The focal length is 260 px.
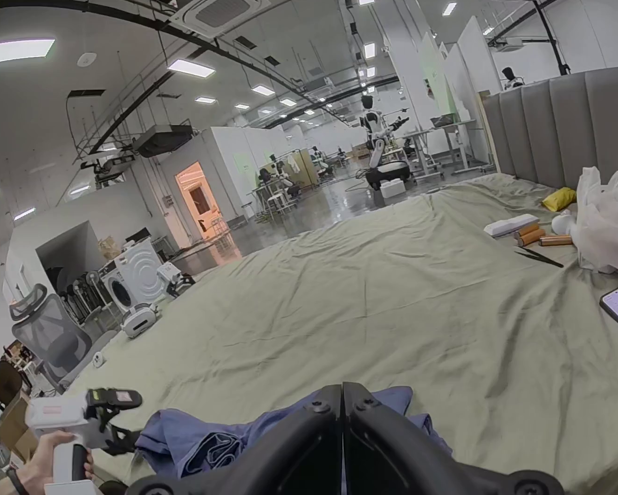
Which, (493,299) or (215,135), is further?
(215,135)

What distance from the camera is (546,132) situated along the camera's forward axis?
512mm

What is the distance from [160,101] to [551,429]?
848.4 cm

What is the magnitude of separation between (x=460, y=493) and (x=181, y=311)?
110.2cm

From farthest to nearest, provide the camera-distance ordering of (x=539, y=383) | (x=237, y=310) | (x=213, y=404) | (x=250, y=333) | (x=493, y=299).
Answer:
1. (x=237, y=310)
2. (x=250, y=333)
3. (x=213, y=404)
4. (x=493, y=299)
5. (x=539, y=383)

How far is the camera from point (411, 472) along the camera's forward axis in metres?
0.046

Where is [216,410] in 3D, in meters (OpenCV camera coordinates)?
(-0.169, 0.274, 0.386)

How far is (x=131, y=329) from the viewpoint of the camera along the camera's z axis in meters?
0.930

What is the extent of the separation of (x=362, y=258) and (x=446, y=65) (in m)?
3.917

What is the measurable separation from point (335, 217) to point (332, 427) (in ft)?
11.847

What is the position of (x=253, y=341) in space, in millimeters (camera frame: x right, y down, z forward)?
(-125, 201, 550)

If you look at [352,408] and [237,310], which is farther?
[237,310]

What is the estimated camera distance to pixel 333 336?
1.495 feet

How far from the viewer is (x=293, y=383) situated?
385mm

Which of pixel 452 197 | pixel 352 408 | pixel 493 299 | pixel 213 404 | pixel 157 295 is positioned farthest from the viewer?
pixel 157 295

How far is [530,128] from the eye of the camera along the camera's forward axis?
0.591 m

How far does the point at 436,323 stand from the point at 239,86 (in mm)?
8235

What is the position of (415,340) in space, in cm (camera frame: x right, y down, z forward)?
(15.8, 14.0, 36.0)

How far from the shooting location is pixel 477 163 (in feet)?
10.578

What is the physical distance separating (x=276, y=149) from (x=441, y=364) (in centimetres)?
755.4

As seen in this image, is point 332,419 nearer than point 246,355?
Yes

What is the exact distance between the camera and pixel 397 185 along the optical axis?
3.361 metres

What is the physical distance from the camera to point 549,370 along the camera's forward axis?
0.197 meters
